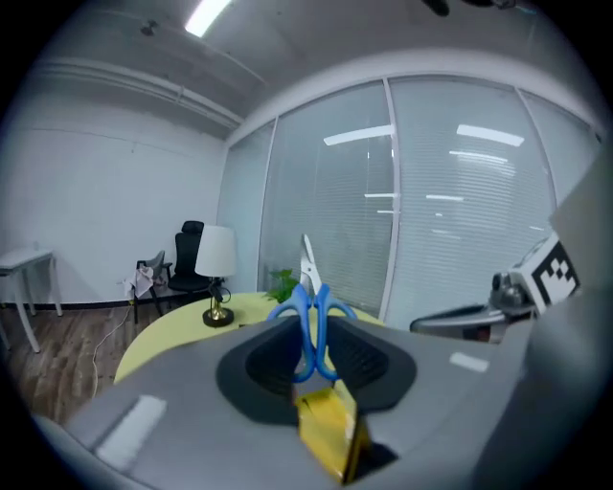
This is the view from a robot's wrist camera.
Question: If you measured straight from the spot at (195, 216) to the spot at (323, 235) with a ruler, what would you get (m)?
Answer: 1.982 m

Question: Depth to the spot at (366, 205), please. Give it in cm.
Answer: 80.0 cm

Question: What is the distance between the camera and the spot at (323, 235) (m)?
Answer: 0.952 m

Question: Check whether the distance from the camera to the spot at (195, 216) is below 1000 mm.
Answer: No

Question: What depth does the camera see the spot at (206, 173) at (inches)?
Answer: 71.9 in

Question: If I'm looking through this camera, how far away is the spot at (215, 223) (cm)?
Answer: 202.3 cm

